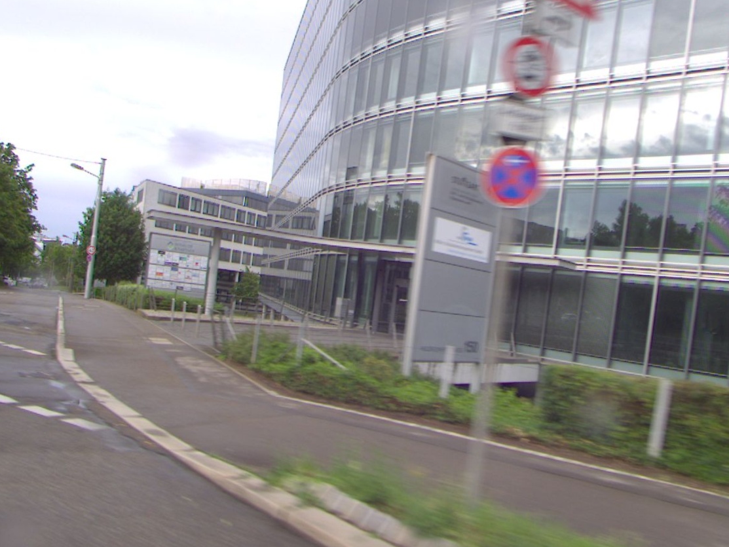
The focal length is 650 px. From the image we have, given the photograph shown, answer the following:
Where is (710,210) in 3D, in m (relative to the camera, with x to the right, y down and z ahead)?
(12.18, -2.12, 22.51)

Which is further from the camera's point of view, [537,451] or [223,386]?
[223,386]

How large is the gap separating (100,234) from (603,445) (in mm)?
62228

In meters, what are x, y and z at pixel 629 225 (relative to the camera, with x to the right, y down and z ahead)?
(10.12, -1.74, 24.51)

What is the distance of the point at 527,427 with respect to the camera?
8.15m

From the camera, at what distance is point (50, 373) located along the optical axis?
10.2m

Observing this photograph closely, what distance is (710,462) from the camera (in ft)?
22.4

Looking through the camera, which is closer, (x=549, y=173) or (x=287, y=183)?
(x=549, y=173)

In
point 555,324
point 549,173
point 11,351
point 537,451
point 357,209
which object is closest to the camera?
point 549,173

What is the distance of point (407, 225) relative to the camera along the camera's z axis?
128 ft

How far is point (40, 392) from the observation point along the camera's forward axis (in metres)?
8.41

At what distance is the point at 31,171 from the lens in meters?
75.3

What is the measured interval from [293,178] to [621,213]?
119 feet

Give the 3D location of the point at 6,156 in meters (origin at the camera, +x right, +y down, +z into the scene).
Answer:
(-38.88, -12.09, 72.79)

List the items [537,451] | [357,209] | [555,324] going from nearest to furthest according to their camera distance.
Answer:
[537,451], [555,324], [357,209]

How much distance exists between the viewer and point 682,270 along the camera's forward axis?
22.9 metres

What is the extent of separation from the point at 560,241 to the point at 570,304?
2.60 metres

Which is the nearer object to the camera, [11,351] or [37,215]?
[11,351]

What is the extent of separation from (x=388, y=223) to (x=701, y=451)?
88.9 feet

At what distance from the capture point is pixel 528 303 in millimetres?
26980

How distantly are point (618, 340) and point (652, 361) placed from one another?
1579 millimetres

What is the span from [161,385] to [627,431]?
22.0 ft

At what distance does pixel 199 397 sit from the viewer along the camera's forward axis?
9.02 meters
